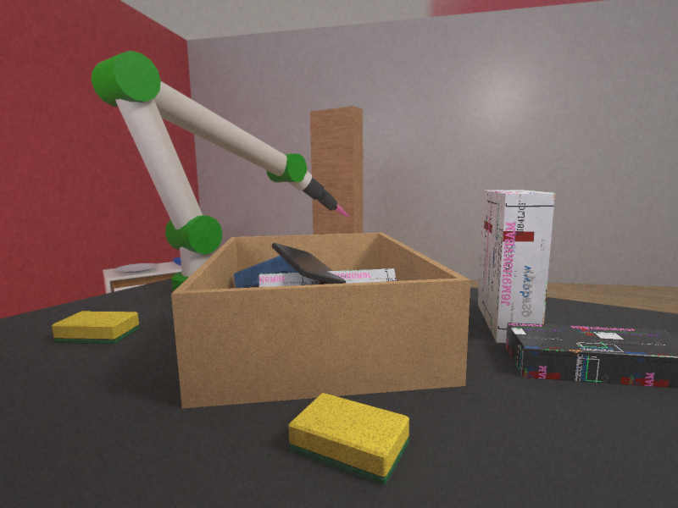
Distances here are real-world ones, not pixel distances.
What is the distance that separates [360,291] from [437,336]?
3.88 inches

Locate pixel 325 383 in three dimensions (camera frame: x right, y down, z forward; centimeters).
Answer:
(-1.5, 13.5, 41.1)

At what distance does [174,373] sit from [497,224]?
0.468 meters

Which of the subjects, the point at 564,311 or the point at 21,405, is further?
the point at 564,311

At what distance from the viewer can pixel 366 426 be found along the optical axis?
321mm

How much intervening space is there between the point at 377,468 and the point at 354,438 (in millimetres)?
27

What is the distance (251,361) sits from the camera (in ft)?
1.301

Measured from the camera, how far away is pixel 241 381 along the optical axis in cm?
39.9

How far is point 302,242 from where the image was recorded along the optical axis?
0.774 m

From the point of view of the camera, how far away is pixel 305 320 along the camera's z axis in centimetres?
39.6

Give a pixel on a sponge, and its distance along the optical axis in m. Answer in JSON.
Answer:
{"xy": [96, 327], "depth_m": 0.556}

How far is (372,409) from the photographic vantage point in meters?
0.345

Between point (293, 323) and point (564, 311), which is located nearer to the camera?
point (293, 323)

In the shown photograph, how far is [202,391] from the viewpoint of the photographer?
39.6 cm

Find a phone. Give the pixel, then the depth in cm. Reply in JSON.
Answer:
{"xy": [307, 264], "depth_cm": 54.6}

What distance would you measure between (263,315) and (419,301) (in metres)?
0.159

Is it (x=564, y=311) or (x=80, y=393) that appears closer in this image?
(x=80, y=393)

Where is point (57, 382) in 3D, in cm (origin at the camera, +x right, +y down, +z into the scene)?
(-32.5, 14.8, 45.3)

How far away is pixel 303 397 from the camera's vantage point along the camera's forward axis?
0.411 m

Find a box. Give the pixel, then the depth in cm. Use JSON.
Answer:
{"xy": [594, 354], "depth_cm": 42.9}
